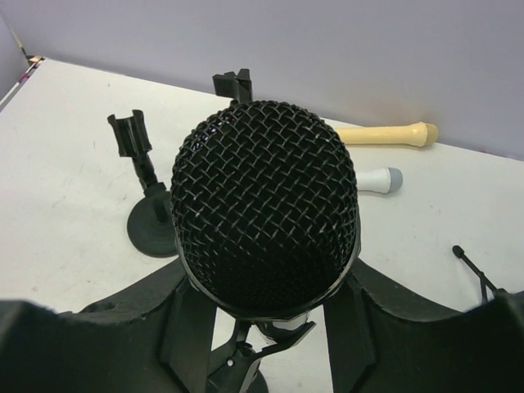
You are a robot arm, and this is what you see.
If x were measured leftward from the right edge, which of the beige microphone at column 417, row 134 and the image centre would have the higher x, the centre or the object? The centre
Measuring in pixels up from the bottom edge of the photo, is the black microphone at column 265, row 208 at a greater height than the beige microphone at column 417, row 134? No
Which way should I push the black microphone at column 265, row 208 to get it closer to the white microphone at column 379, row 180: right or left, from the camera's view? Right
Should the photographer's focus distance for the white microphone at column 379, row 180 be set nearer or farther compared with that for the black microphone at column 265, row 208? Farther
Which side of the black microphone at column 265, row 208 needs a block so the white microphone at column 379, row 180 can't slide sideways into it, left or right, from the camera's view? Right
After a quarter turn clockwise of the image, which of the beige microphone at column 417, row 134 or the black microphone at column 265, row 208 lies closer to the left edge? The black microphone
